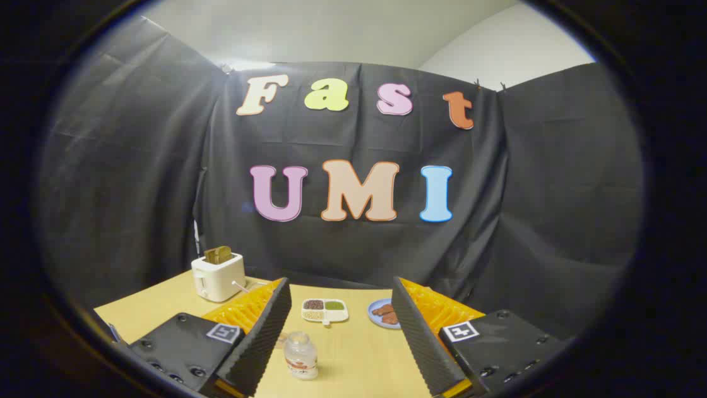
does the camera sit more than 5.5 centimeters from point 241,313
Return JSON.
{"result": true}
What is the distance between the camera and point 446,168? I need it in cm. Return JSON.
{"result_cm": 90.1}
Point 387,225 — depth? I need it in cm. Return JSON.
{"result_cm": 90.8}
